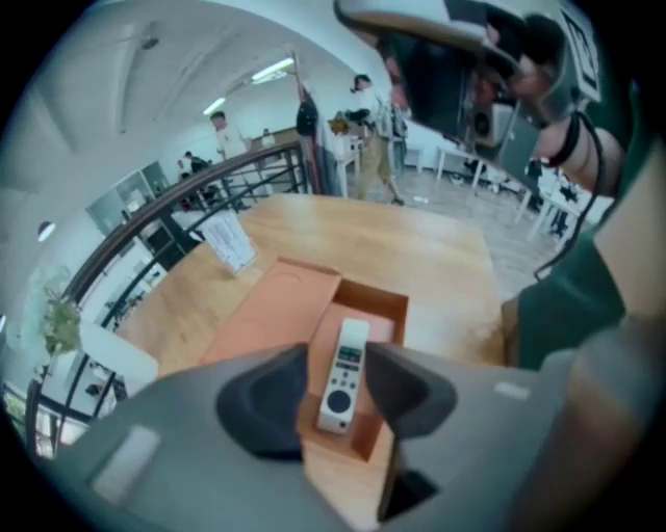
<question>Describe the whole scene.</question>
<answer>A gripper with two dark fingers is held over a wooden table, around a white remote control in an orange-brown box. A white sign stands on the table, and a dark railing runs along its left side. In the background, several people are in a bright room with white tables, and part of a person's arm and hand is visible on the right.</answer>
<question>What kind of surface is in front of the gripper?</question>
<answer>It is a light brown wooden tabletop.</answer>
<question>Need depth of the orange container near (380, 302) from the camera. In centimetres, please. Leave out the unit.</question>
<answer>27.0</answer>
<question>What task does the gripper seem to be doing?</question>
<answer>Picking up or placing a remote control</answer>
